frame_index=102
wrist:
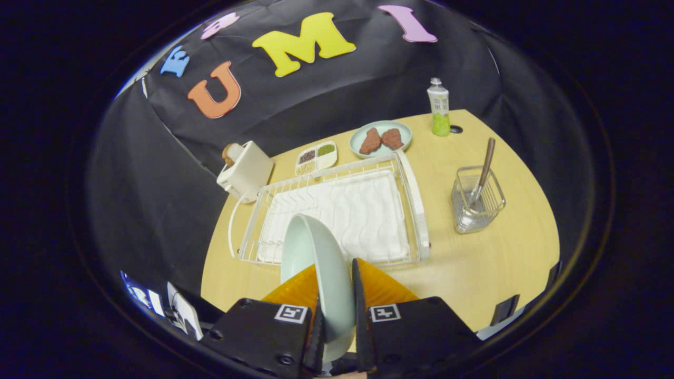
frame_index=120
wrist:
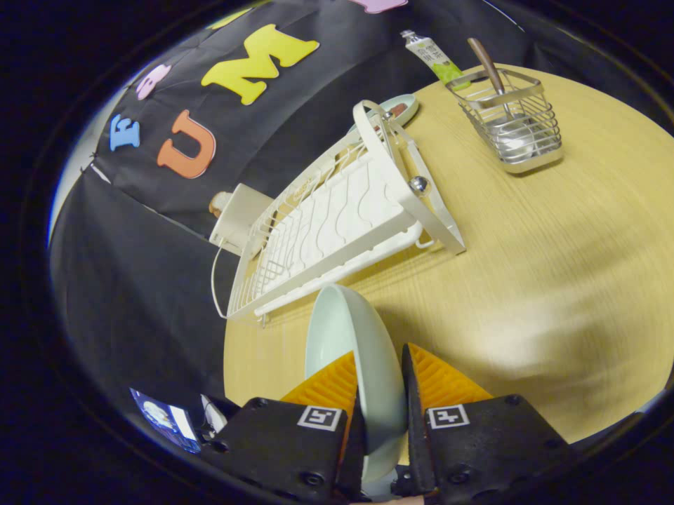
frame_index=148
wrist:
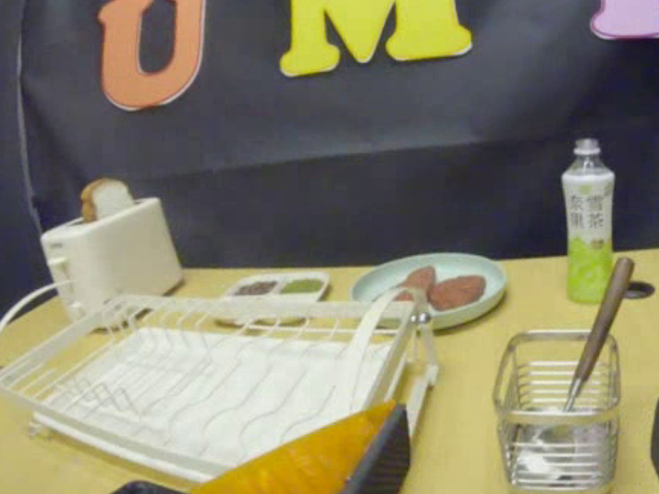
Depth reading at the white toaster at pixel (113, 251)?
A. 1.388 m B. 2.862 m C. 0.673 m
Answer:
C
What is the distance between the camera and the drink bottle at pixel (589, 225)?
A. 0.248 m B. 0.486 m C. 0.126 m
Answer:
B
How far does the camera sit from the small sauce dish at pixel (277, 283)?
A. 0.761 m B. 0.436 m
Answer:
A
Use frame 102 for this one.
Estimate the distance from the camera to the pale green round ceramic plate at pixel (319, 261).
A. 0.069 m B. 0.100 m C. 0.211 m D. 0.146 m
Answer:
B
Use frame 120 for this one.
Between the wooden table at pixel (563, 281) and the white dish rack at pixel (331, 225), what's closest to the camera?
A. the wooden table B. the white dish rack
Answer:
A
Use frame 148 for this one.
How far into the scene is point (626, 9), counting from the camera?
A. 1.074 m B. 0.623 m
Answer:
B
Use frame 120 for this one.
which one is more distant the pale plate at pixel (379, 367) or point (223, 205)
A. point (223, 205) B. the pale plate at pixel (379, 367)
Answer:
A
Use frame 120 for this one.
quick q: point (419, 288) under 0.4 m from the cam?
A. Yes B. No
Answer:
A
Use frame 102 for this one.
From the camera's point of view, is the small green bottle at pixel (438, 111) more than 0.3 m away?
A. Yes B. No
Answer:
A
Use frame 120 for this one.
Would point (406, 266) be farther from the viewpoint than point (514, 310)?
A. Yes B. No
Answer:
A
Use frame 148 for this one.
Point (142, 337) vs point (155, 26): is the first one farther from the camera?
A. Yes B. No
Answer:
B
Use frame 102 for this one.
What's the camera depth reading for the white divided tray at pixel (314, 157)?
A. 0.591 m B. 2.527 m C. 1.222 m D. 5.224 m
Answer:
A
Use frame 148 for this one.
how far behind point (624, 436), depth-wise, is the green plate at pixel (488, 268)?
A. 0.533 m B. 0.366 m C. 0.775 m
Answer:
B
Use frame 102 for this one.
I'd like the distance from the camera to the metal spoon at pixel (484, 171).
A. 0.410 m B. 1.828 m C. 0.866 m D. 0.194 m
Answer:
D
